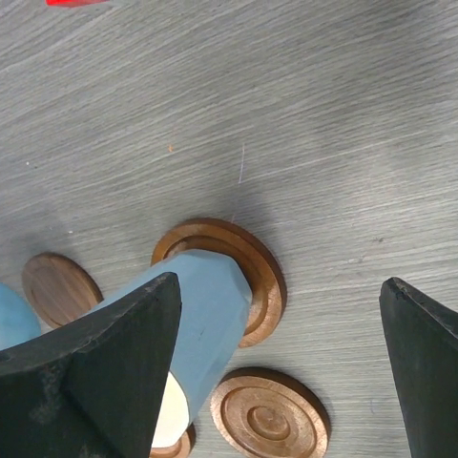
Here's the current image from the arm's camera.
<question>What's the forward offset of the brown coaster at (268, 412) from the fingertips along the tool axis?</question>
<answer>about 0.029 m</answer>
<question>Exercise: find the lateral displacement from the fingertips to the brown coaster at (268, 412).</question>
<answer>0.014 m left</answer>
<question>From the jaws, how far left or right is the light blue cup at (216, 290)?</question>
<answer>0.041 m left</answer>
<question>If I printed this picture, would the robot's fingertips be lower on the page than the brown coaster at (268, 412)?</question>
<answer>no</answer>
